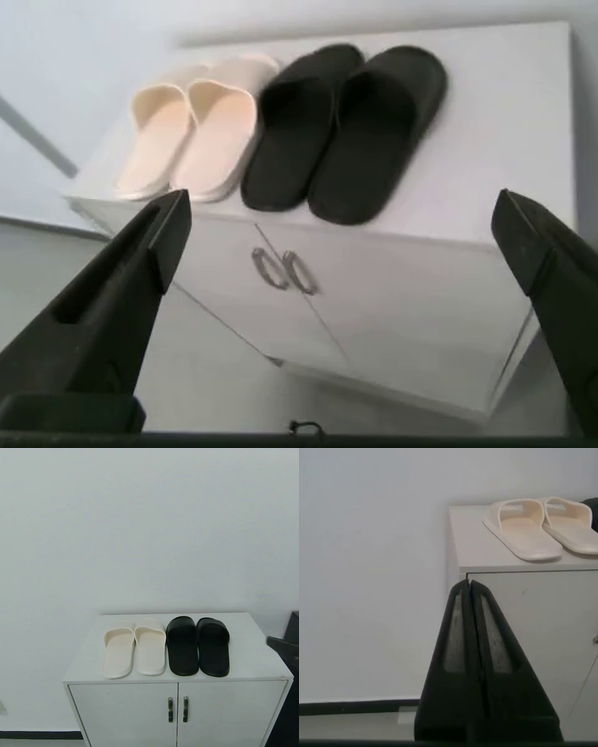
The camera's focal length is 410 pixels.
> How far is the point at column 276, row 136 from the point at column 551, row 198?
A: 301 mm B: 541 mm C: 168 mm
A
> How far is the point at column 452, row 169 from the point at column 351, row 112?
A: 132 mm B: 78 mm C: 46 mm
A
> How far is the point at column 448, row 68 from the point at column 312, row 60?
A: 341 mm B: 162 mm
B
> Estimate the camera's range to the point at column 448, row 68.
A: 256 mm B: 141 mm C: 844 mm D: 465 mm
D
